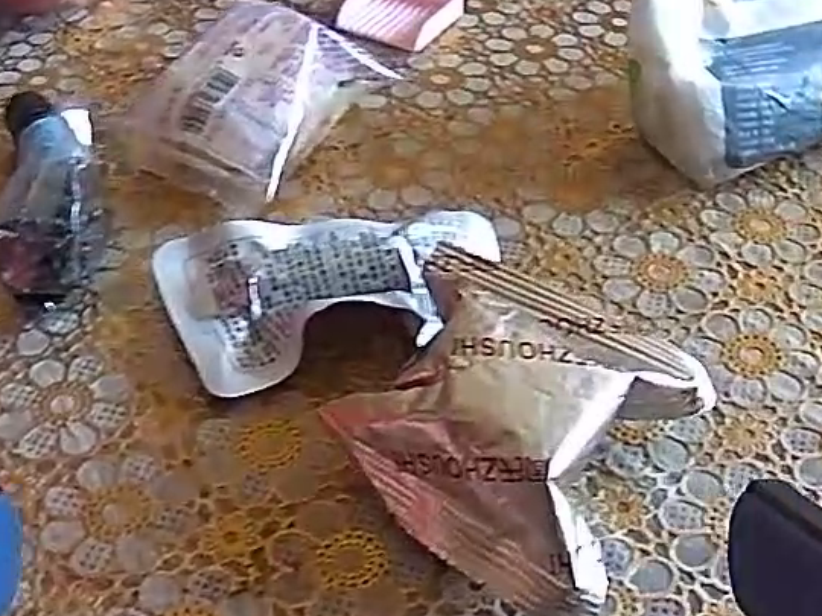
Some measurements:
Operator: In a mirrored, selfie-style preview of this shot, which way from the small dark bottle at pixel <46, 193> is the torn silver wrapper: left or right?
1. right 2. left
Robot: 2. left
Operator: Were the torn silver wrapper and the crumpled silver foil packet at pixel <507, 422> swapped, would the camera then see the crumpled silver foil packet at pixel <507, 422> to the left or right of the torn silver wrapper?
1. left 2. right
Robot: 1. left
Operator: A person stands in front of the camera, facing it. Which of their hands, right or left, is nearer to the small dark bottle at pixel <46, 193>?
1. left 2. right
Robot: 2. right
Operator: Which of the torn silver wrapper or the small dark bottle at pixel <46, 193> leaves more empty space between itself and the top of the image?
1. the small dark bottle 2. the torn silver wrapper
Robot: 2. the torn silver wrapper
